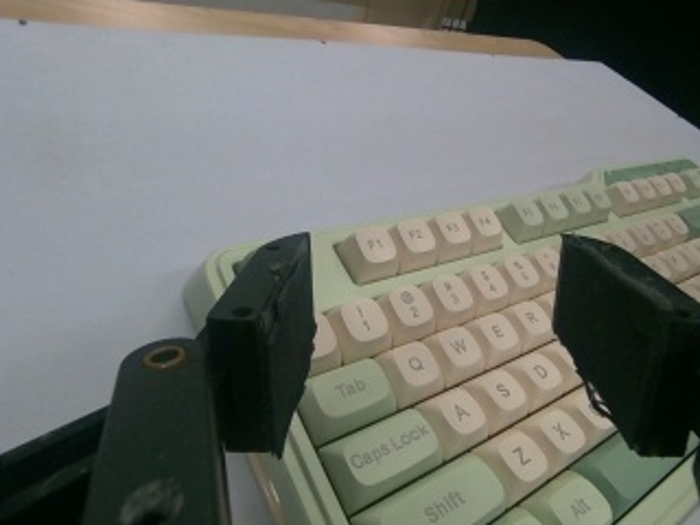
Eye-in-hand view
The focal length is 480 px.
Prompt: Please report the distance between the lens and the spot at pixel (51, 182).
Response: 20.8cm.

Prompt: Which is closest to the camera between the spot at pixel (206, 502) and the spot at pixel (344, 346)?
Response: The spot at pixel (206, 502).

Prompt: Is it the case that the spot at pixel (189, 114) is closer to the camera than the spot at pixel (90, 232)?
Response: No.

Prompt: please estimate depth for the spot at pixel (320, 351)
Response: 13.9cm.

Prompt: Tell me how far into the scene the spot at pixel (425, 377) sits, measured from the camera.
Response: 14.4cm.

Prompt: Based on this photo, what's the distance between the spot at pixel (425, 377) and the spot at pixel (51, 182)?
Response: 17.4cm.

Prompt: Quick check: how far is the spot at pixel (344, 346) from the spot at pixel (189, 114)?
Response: 18.5cm.

